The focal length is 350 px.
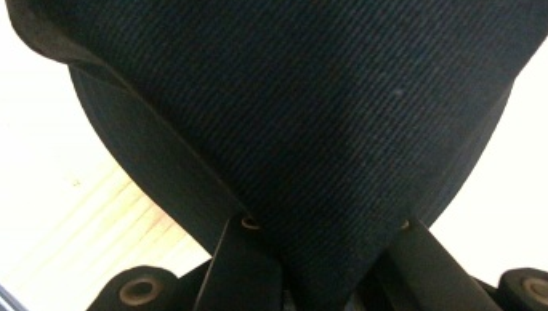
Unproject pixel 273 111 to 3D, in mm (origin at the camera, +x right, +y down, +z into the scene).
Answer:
(0, -8, 66)

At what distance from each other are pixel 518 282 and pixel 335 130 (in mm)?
42

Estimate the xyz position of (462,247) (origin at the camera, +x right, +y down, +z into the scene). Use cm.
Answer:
(11.6, 5.7, 21.3)

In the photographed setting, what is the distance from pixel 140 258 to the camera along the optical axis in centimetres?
21.5

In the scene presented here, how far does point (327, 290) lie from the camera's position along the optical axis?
7.2cm

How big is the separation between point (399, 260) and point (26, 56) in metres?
0.229

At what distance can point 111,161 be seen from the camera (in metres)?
0.208

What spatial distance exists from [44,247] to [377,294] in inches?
8.63

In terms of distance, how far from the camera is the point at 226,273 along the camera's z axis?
6.5cm

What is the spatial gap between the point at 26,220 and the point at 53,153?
1.83 inches

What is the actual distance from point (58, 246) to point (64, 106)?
0.086 m

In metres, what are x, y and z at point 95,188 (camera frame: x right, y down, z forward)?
(-0.108, 0.020, 0.210)

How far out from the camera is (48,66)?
0.662 feet

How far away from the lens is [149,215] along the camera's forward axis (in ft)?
0.695

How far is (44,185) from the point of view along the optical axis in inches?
8.25

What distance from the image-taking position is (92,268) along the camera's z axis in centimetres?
21.6

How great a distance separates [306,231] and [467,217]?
181mm

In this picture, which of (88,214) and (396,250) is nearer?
(396,250)

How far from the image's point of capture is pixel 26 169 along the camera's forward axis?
8.20 inches

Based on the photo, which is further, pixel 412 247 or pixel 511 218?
pixel 511 218
